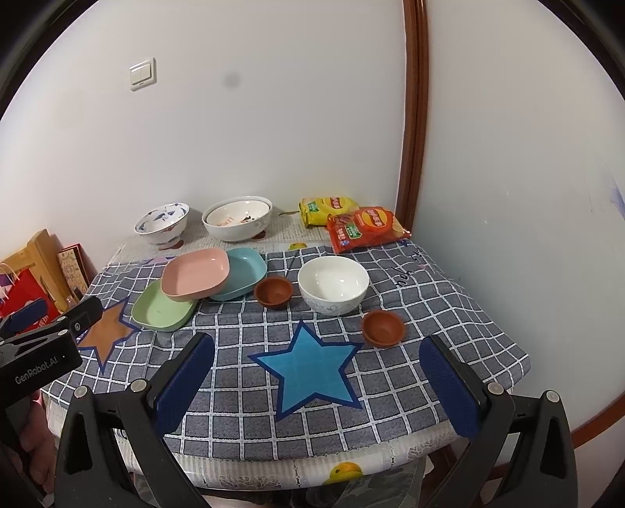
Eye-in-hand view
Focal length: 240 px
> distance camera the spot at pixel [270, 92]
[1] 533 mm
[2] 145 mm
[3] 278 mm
[1]
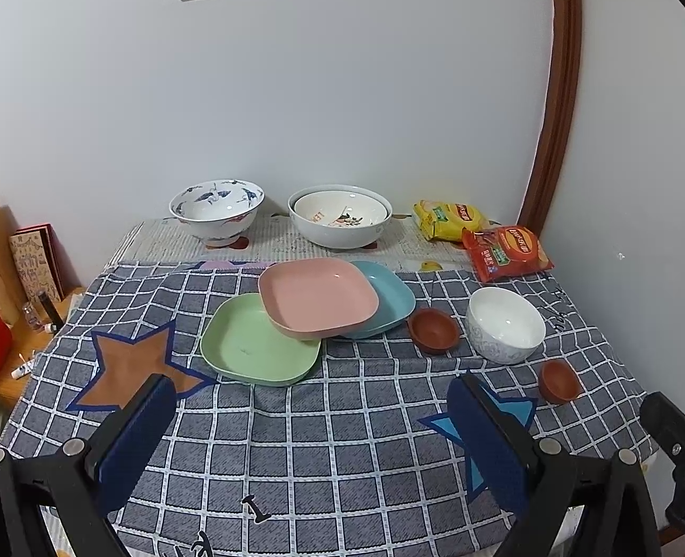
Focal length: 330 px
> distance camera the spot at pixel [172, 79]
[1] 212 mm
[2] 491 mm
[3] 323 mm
[2]
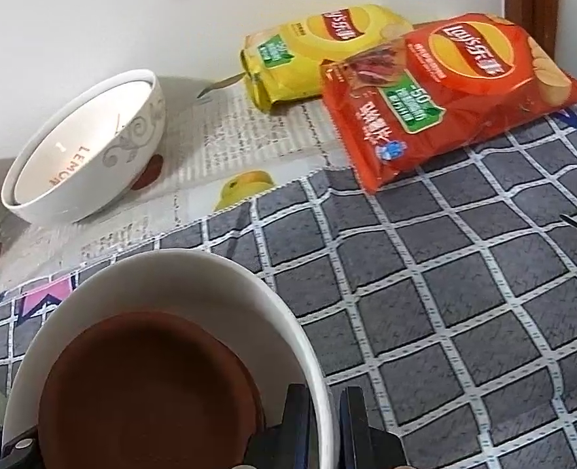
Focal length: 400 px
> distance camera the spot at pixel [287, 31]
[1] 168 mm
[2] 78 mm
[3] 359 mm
[3]
